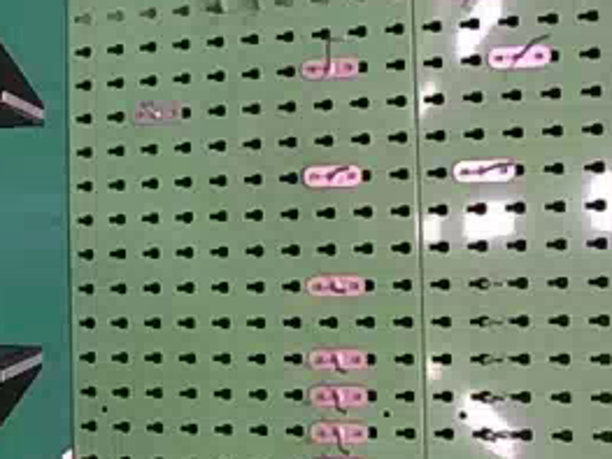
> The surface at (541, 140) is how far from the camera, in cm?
68.7 cm
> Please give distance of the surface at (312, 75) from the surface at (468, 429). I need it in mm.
518 mm
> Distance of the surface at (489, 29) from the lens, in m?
0.693 m
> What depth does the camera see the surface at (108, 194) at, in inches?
27.7 in
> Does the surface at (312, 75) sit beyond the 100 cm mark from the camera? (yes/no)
no
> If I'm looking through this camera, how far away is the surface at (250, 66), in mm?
703 mm
